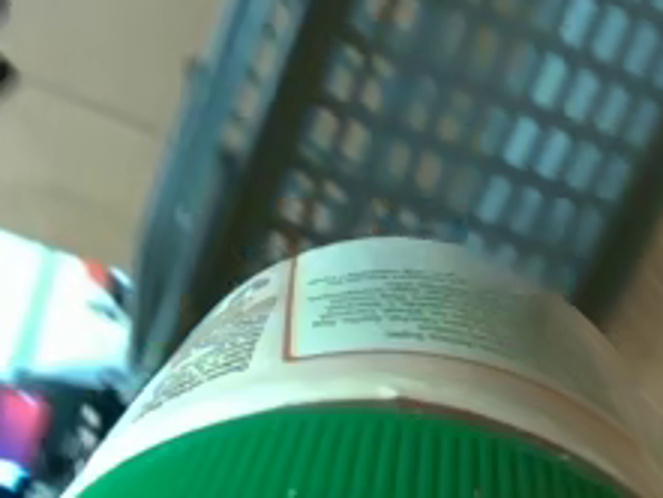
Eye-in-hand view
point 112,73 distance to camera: 96.1 cm
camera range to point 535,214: 58.1 cm
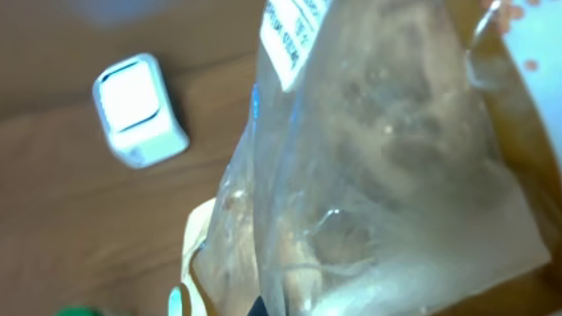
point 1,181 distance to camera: 69.4 cm
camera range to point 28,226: 63.8 cm
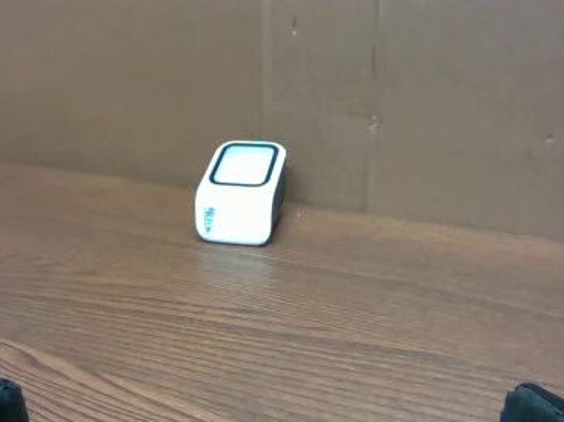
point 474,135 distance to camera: 57.4 cm
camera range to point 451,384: 36.6 cm
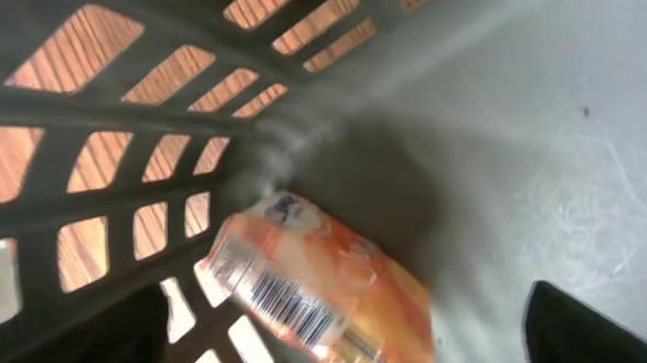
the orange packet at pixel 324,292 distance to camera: 11.3 cm
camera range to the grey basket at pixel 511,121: 13.2 cm
